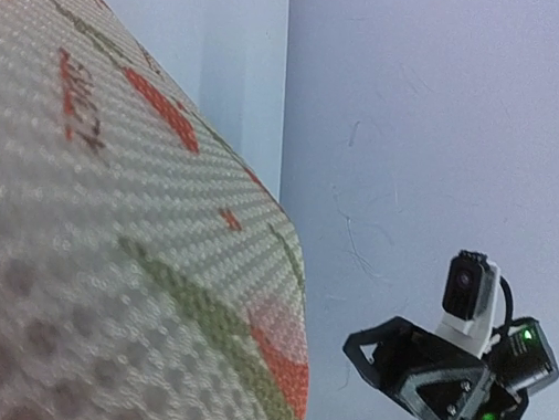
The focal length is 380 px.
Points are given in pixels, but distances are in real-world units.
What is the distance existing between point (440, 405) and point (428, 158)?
426mm

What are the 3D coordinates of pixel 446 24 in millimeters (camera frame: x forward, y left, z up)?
(543, -285, 310)

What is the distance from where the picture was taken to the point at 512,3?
1.655 feet

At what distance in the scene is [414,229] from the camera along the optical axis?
0.59 meters

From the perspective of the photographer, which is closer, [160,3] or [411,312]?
[160,3]

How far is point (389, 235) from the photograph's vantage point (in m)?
0.60

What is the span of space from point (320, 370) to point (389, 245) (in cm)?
26.1

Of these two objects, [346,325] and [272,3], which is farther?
[346,325]

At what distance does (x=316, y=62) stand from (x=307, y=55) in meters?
0.02

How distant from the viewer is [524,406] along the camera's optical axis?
0.29 metres

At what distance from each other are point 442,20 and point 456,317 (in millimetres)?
500

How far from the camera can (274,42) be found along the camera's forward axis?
515mm

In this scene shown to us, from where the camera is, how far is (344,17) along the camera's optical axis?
1.922 feet

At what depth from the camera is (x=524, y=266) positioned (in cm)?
54.1

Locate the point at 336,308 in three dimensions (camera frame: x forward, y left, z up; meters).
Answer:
(0.632, -0.099, -0.170)

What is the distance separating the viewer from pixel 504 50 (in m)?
0.52

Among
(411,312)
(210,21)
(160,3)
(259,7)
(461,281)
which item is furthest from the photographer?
(411,312)

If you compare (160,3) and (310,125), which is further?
(310,125)

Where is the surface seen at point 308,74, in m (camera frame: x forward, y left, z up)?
(0.611, -0.051, 0.228)

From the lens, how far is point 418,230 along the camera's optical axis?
0.59 meters

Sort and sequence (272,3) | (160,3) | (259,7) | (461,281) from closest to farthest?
(160,3) → (461,281) → (259,7) → (272,3)

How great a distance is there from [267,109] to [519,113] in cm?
41.4

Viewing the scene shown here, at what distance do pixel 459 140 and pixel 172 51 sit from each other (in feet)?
1.54
